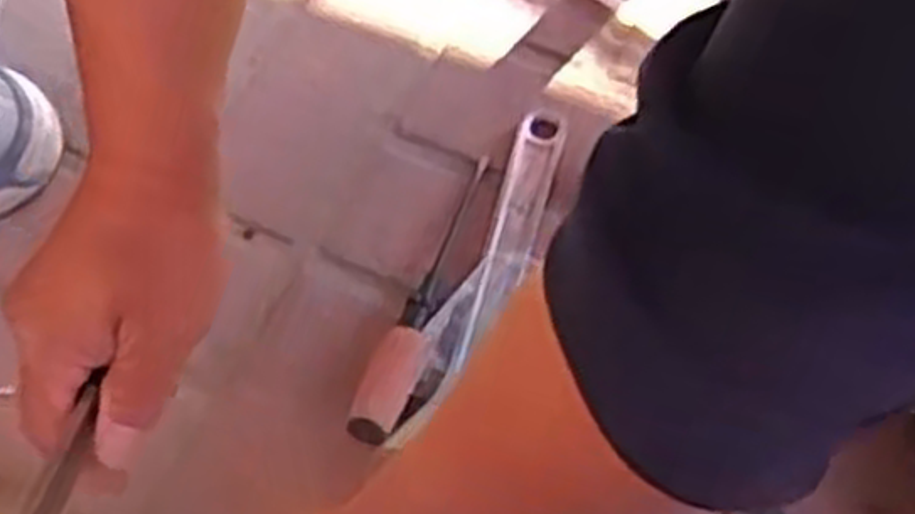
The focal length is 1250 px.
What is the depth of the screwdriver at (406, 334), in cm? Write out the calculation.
Opposite edges: (479, 157), (365, 444)
Physical size across the line of sight ~ 17.5 cm
Size in pixels = sqrt((479 - 365)**2 + (444 - 157)**2) = 309 px
Distance from the camera = focal length * physical size / size in pixels = 1250 * 17.5 / 309 = 70.8 cm
